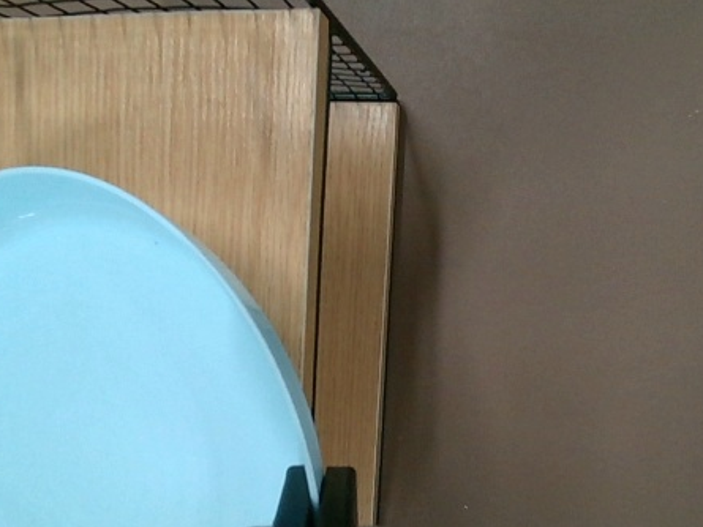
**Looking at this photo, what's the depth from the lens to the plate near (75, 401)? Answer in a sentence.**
Measured from the camera, the plate near (75, 401) is 7.4 inches away.

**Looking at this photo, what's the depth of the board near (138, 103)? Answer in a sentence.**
Measured from the camera, the board near (138, 103) is 8.5 inches away.

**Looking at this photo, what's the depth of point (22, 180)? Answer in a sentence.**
Measured from the camera, point (22, 180) is 6.6 inches away.

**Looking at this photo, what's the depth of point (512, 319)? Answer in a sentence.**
Measured from the camera, point (512, 319) is 13.8 inches away.

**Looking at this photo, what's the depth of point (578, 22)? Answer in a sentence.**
Measured from the camera, point (578, 22) is 13.0 inches away.

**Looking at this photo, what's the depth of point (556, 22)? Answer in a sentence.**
Measured from the camera, point (556, 22) is 13.1 inches away.

